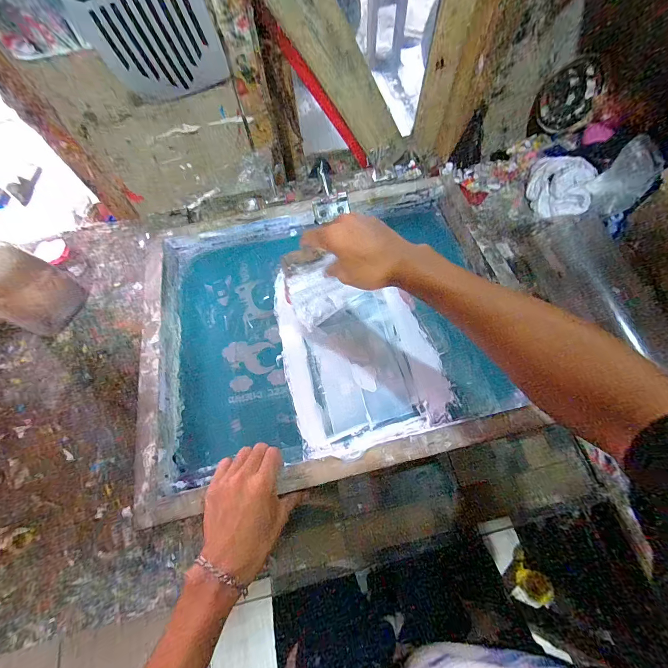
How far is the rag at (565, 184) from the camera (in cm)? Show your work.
Opposite edges: (527, 180), (595, 180)
Real size ~ 12.3 cm
Apparent size = 595 - 527 = 68 px
Focal length ~ 320 px
Depth = focal length * real size / apparent size = 320 * 12.3 / 68 = 57.9 cm
